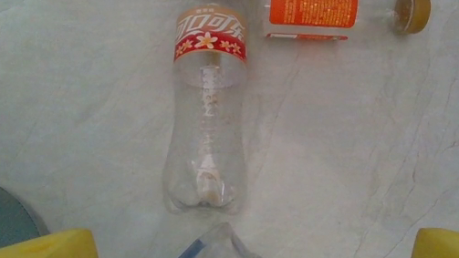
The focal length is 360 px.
Tearing strips off a print of this image starting at its bottom, which of the orange bottle located at (329,4) or the red label located at (209,45) is torn away first? -> The red label.
To help someone find the orange bottle located at (329,4), should I tell them to look left of the red label located at (209,45) in the image? -> No.
If someone said the camera shows the orange bottle located at (329,4) on the gripper's right, would you agree or disagree? -> Agree.
If you swept your eyes down from the top edge of the picture, which of the orange bottle located at (329,4) or the red label located at (209,45) would you come to first? -> The orange bottle.
